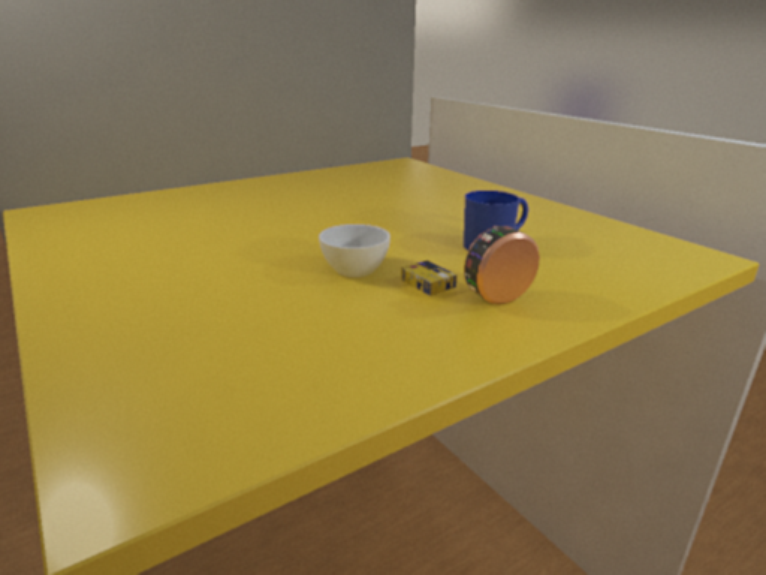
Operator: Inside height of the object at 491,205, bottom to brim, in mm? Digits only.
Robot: 71
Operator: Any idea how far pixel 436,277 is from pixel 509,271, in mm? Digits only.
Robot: 88
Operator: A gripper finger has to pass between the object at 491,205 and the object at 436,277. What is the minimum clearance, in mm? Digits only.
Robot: 99
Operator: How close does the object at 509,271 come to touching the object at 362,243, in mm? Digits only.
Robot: 109
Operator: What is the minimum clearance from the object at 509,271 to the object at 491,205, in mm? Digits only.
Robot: 101
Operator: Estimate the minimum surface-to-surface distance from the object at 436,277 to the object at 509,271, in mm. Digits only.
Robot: 28
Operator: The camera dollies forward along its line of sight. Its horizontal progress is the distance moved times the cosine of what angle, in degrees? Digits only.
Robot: 25
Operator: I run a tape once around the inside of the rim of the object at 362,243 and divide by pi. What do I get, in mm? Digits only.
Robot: 84
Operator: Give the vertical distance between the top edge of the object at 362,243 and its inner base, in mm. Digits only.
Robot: 40
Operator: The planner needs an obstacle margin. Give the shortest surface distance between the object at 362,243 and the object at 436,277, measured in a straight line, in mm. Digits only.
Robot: 27
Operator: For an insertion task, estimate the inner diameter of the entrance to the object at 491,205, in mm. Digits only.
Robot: 72
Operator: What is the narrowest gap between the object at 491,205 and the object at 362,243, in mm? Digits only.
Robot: 125
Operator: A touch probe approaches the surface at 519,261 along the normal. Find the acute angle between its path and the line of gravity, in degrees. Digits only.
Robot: 90
